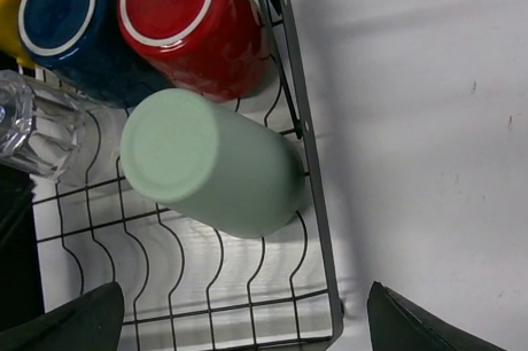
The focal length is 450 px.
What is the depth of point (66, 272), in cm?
43.5
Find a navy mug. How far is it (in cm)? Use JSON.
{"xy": [68, 17], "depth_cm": 31.4}
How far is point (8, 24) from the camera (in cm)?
36.1
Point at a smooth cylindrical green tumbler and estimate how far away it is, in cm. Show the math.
Pixel: (195, 156)
Edges: (187, 216), (237, 114)
Size in the image = √((237 - 187)² + (216 - 114)²) = 114 px
Physical size ≈ 6.3 cm
Depth = focal length × physical size / size in the image = 450 × 6.3 / 114 = 24.9 cm
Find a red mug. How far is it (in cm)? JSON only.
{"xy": [189, 18], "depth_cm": 28.2}
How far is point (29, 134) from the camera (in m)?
0.330
